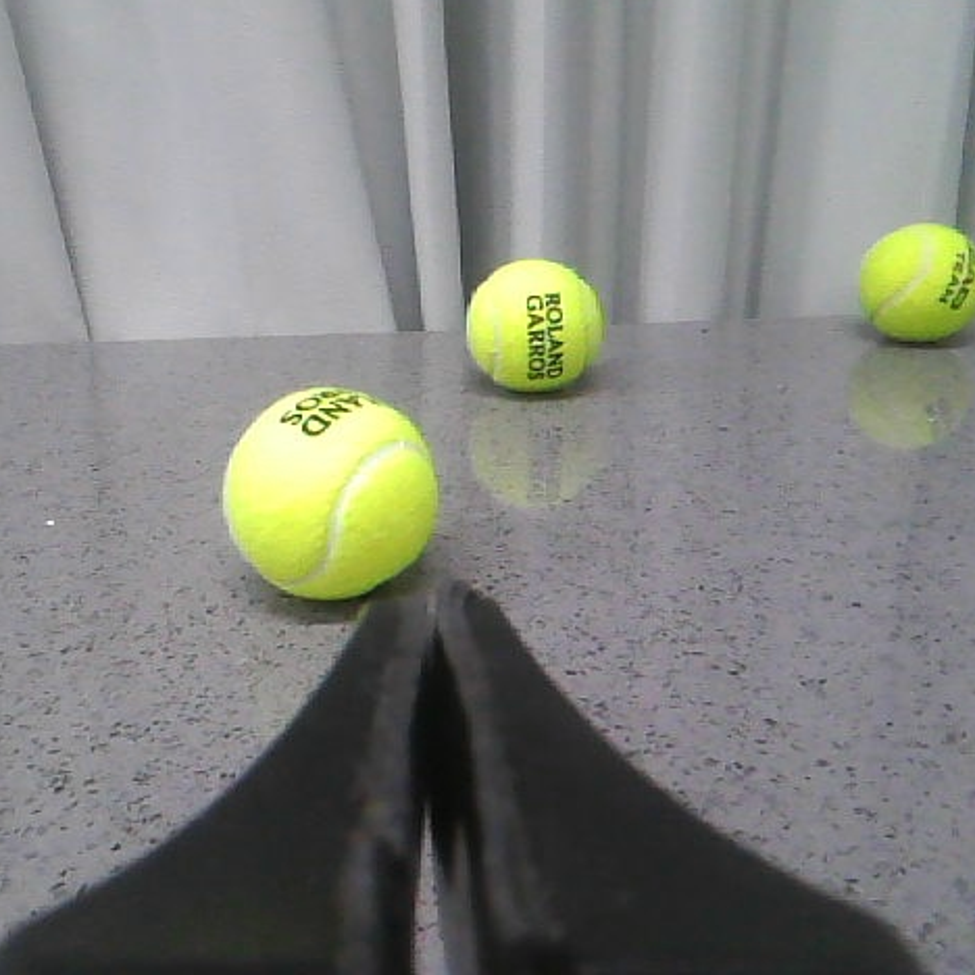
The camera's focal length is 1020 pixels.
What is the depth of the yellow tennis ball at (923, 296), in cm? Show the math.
Actual size ≈ 6.4 cm
Edge pixels: (923, 223), (923, 340)
Size in the image = 340 − 223 = 117 px
Depth = focal length × actual size / size in the image = 1020 × 6.4 / 117 = 55.8 cm
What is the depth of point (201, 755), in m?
0.266
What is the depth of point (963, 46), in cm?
59.0
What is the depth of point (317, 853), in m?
0.067
